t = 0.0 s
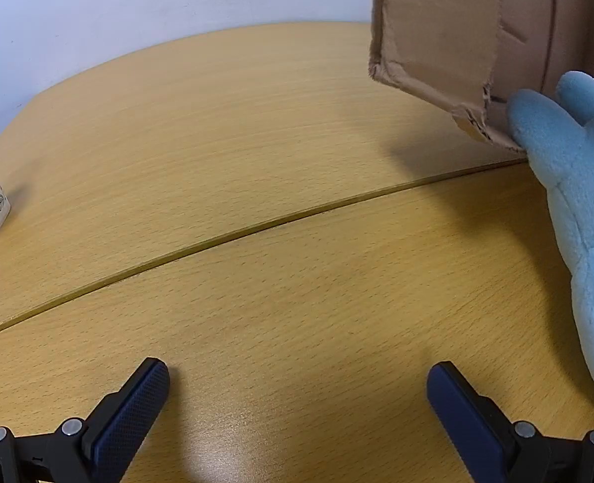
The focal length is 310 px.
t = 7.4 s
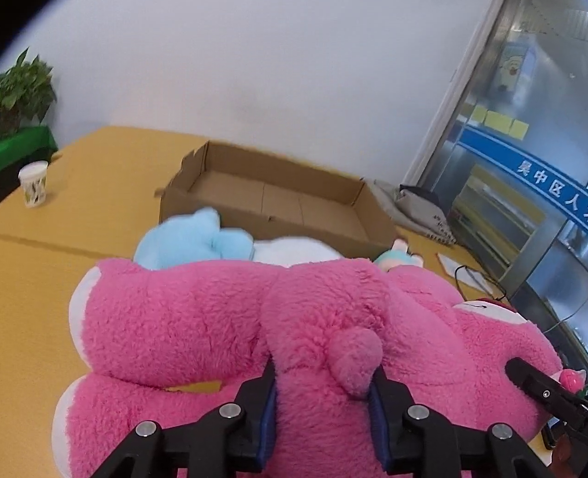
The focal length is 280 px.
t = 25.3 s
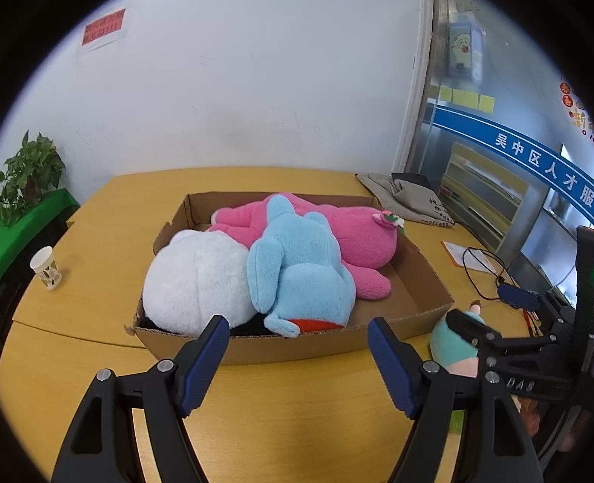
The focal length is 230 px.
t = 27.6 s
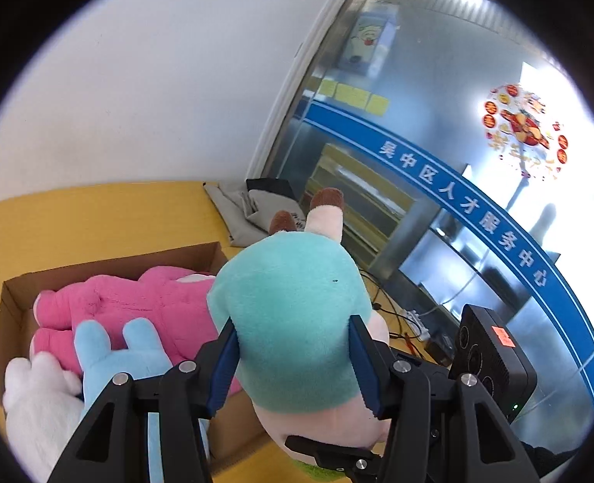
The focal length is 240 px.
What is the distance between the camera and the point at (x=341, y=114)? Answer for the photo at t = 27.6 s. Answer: About 77.7 centimeters from the camera.
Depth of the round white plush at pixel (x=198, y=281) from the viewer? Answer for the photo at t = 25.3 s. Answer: The camera is 21.7 centimeters from the round white plush at pixel (x=198, y=281).
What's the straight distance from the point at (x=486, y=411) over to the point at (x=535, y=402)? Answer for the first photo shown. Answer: Roughly 6.4 centimeters.
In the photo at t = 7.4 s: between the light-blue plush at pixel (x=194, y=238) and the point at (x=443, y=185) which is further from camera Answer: The point at (x=443, y=185) is the more distant one.
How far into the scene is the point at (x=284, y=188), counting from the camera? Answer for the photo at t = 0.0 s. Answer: It's about 17.9 centimeters away.
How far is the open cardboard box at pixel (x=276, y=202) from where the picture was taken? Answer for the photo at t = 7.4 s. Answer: 65.3 centimeters or so.
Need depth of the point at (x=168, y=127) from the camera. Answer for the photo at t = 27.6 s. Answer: The camera is 61.4 centimeters from the point at (x=168, y=127).
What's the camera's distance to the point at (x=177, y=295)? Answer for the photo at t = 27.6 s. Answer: Somewhere near 28.5 centimeters.
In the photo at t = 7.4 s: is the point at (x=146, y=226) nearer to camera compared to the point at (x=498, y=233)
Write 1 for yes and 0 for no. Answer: 1
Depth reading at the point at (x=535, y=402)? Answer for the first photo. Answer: Its depth is about 9.2 centimeters.
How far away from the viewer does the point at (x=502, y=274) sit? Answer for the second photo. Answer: It's about 74.3 centimeters away.
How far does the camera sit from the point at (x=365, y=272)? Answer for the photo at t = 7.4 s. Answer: 12.2 centimeters or so.
